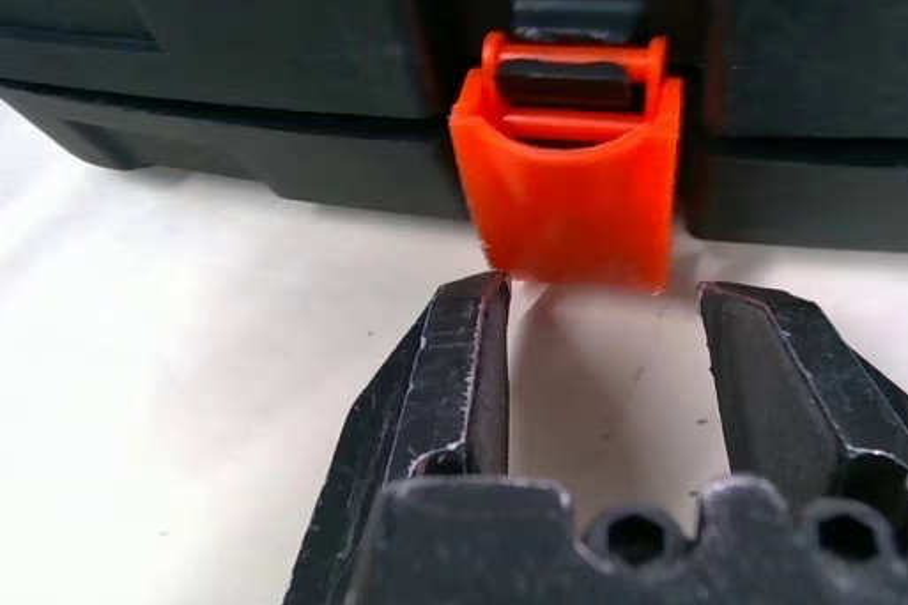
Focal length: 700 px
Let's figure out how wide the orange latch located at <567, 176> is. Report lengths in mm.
I'd say 27mm.

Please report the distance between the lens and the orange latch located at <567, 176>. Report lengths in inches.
3in.

